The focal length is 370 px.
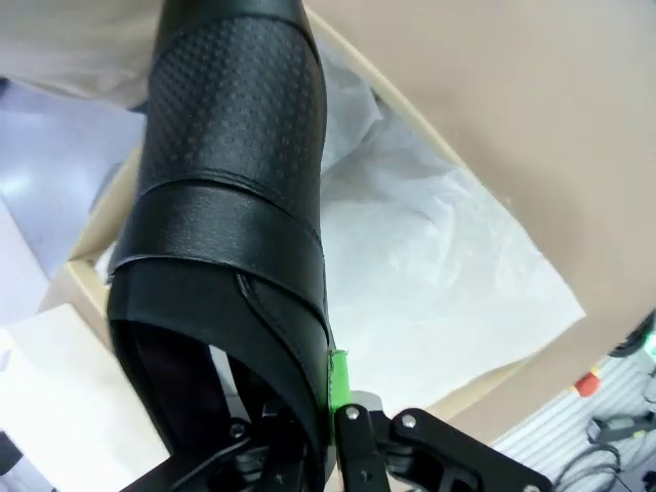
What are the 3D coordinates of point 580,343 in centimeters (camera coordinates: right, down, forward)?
(27.9, 9.2, 32.6)

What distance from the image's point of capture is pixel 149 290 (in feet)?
0.26

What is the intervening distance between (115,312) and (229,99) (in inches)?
2.51

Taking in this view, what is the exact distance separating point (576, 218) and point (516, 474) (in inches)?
12.72

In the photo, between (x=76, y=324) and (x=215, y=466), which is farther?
(x=76, y=324)

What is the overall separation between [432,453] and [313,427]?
0.03 metres

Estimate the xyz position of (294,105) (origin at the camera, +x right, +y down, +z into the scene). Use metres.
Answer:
(-0.008, -0.046, 0.107)

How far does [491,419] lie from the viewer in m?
0.38

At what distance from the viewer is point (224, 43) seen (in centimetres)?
9.8

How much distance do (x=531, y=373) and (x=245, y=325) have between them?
38.4cm

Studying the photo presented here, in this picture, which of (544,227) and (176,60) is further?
(544,227)

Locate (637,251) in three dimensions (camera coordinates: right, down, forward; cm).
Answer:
(32.5, -0.7, 28.5)

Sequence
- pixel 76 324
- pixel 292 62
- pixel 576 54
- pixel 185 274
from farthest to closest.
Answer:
pixel 76 324 > pixel 576 54 > pixel 292 62 > pixel 185 274

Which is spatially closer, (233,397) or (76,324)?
(233,397)

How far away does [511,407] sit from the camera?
1.205 ft

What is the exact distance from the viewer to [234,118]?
3.75 inches

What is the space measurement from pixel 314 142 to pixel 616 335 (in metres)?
0.40

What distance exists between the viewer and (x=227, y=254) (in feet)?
0.28

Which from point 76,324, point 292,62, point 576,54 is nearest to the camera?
point 292,62

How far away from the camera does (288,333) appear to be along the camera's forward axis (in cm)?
8.7

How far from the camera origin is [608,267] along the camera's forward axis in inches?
11.87

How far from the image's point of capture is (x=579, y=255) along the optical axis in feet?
1.02
